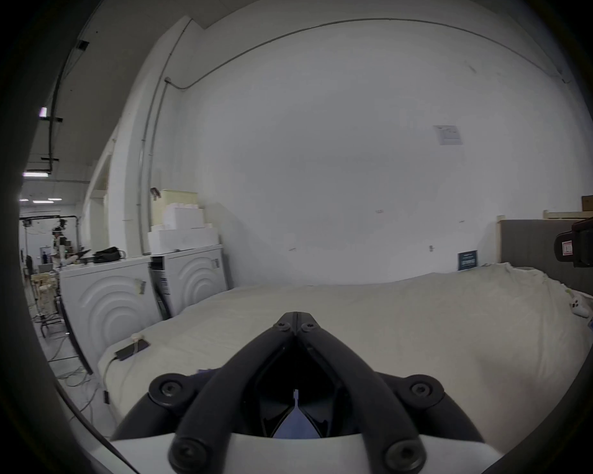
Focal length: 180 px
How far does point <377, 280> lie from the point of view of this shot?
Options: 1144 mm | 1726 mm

1144 mm

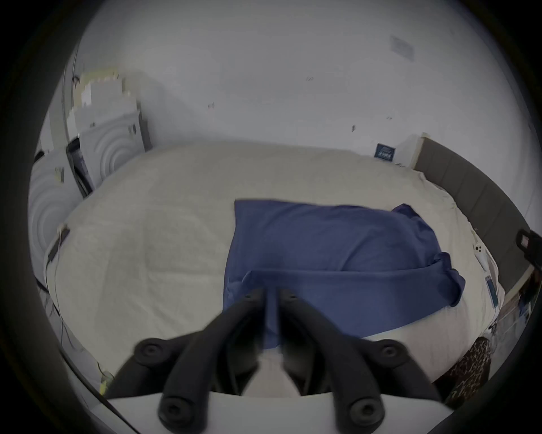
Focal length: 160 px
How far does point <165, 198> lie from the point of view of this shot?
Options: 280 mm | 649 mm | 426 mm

426 mm

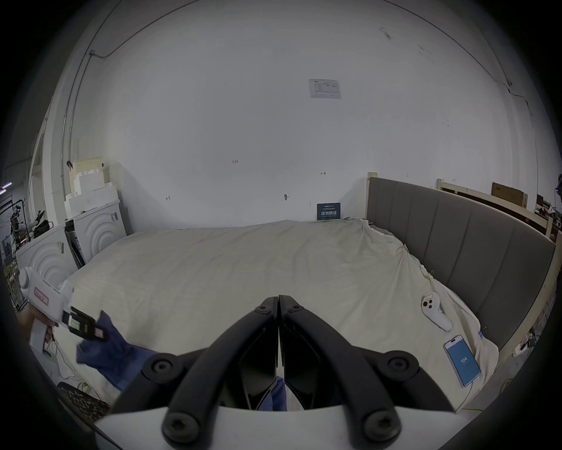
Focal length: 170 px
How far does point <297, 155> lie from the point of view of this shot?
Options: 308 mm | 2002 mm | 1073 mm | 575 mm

1073 mm

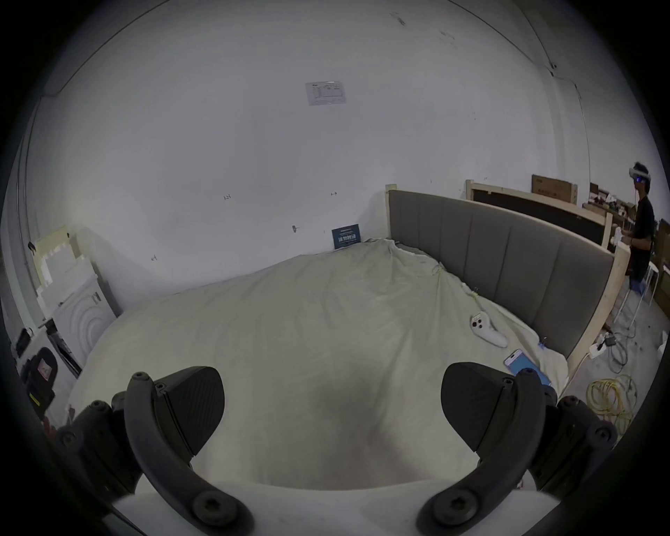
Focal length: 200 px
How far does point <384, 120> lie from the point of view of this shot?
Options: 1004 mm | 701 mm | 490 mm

1004 mm

